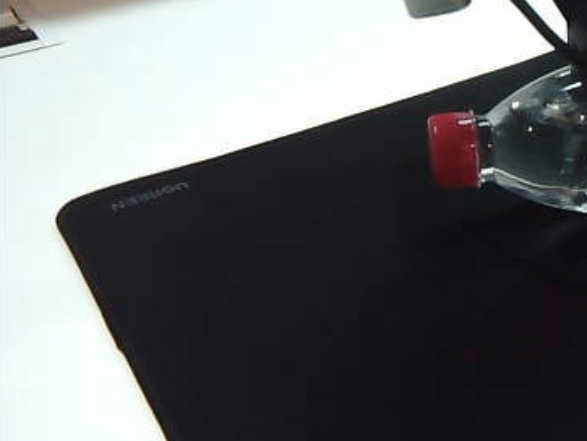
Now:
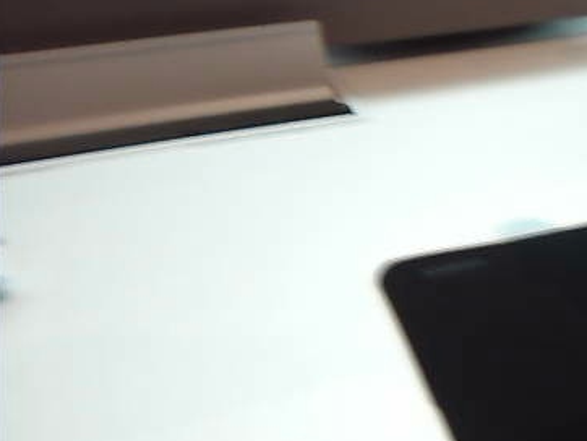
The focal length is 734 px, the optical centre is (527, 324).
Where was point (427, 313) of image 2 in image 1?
[111, 252]
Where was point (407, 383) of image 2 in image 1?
[86, 333]
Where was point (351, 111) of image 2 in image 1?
[37, 36]
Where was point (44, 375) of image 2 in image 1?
out of view
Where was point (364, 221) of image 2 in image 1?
[41, 159]
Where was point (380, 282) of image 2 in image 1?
[56, 226]
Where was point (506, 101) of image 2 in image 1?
[222, 8]
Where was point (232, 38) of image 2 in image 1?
out of view
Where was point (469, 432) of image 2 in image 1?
[157, 374]
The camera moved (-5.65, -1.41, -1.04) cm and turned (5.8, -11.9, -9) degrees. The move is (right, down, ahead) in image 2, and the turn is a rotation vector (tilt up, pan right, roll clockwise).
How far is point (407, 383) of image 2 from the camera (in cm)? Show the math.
Same point in image 1: (86, 333)
Lens distortion: small
With the camera's turn undone = (86, 333) rotated by (-5.8, 11.9, 9) degrees = (270, 352)
Shift in x = 270 - 407 = -137 px
Pixels from centre = 270 - 527 = -257 px
Depth = (focal length · move right - pixels from centre · move ahead) / shift = (734 · (-5.65) - (-257) · (-1.04)) / (-137) = (-4147.1 - 267.28) / (-137) = -4414.38 / (-137) = 32.2 cm
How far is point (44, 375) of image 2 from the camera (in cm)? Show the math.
Same point in image 1: out of view, so can't triangulate
Depth by eye ≈ 33.4 cm
